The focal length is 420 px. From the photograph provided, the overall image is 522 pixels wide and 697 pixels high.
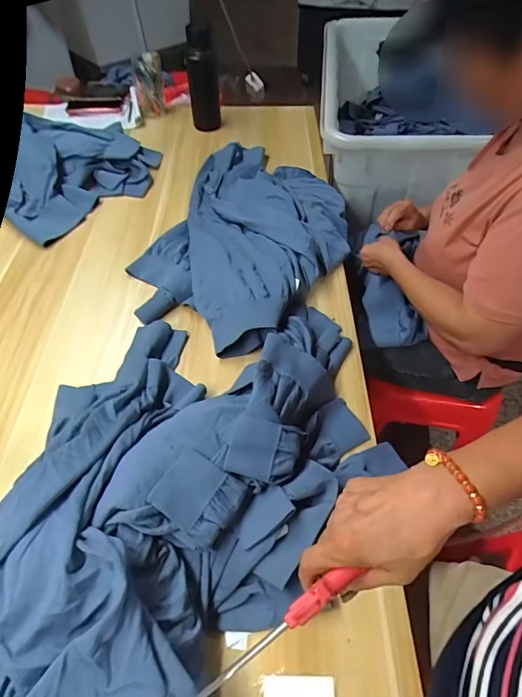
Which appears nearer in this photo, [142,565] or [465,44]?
[142,565]

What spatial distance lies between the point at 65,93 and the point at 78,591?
1552mm

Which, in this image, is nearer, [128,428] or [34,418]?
[128,428]

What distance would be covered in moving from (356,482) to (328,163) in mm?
930

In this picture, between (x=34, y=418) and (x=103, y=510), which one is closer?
(x=103, y=510)

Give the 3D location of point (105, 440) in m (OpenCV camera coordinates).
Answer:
(-0.194, 0.115, 0.516)

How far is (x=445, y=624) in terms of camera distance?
1.766 feet

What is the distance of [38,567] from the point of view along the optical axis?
398 millimetres

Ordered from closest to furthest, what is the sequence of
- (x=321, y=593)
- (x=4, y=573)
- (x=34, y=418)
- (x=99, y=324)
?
(x=321, y=593), (x=4, y=573), (x=34, y=418), (x=99, y=324)

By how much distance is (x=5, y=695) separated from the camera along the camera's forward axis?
1.194 ft

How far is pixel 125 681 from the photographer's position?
0.384m

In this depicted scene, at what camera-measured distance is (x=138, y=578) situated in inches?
17.26

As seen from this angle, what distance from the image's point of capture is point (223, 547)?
1.587ft

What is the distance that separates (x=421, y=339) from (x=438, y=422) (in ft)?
0.812

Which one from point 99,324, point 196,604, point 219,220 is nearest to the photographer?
point 196,604

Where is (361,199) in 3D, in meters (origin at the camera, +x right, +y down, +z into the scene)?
(0.276, -0.407, 1.134)

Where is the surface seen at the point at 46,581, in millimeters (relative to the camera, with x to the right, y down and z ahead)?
(-204, 222, 394)

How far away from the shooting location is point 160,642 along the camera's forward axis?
1.326ft

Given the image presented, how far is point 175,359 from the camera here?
0.698 metres

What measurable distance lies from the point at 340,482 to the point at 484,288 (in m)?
0.350

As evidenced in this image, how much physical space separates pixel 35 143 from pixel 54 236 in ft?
0.850

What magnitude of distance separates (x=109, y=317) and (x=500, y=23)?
718 millimetres

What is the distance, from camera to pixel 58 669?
1.223ft
